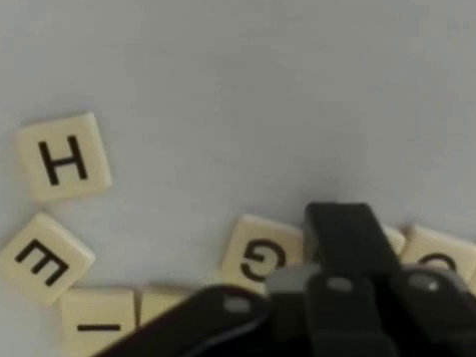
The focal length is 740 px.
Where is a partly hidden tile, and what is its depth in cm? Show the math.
Location: (97, 309)
Edges: (63, 325), (136, 320)
Size in pixels = √((136 − 63)² + (325 − 320)²) = 73 px
Real size ≈ 1.9 cm
Distance from the camera = focal length × real size / size in pixels = 740 × 1.9 / 73 = 19.3 cm
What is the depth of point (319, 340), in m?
0.104
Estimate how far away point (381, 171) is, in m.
0.174
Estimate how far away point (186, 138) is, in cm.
17.1
